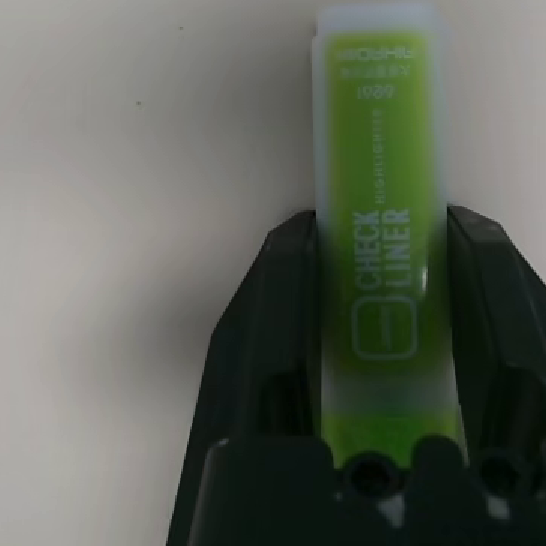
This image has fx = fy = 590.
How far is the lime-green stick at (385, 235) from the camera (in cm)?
10.6
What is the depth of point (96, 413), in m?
0.121
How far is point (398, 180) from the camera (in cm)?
10.6
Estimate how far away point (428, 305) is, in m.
0.106
